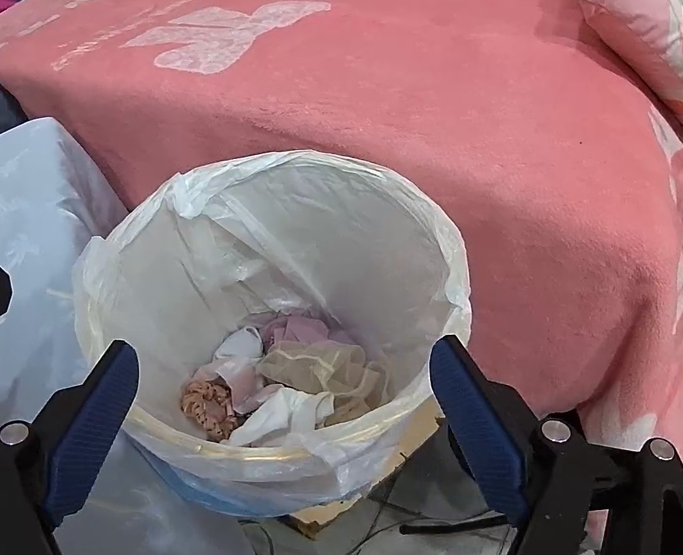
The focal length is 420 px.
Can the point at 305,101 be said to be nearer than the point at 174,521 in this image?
No

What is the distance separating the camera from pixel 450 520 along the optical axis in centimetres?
80.4

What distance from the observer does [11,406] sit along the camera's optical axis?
19.7cm

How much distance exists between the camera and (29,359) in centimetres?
22.0

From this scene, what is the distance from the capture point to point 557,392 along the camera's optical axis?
36.3 centimetres

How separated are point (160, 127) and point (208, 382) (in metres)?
0.275

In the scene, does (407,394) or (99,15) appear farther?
(99,15)

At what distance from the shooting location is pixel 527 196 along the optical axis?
0.286 meters

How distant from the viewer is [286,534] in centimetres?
78.6

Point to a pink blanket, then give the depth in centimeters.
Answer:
[419,120], 32.5 centimeters

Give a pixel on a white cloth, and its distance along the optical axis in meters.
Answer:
(276,413), 0.348 meters

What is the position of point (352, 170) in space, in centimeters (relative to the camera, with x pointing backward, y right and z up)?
(-32.4, 0.9, 8.3)

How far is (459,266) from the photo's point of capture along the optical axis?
0.258 m

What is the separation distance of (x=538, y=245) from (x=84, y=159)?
50.9cm

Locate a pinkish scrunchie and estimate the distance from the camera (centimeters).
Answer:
[208, 403], 37.6 centimeters

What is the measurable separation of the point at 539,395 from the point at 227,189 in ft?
1.147

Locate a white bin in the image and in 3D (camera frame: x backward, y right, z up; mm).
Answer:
(351, 243), at (-373, 9, 30)

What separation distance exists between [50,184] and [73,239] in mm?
99

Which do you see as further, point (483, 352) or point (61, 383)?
point (483, 352)

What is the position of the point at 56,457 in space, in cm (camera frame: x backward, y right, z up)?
(-6.0, -5.1, -3.5)

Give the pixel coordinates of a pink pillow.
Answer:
(671, 31)

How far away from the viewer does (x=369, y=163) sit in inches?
12.47
